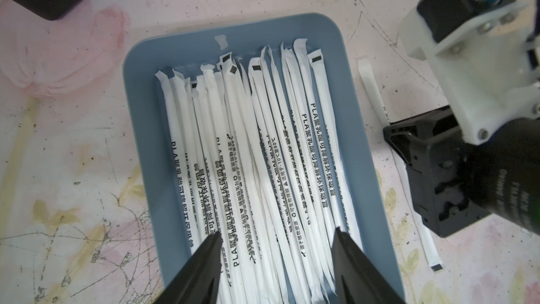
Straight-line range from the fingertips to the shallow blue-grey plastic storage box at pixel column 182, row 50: 170 millimeters.
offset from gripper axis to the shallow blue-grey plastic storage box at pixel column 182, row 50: 86 millimeters to the left, then 66 millimeters up.
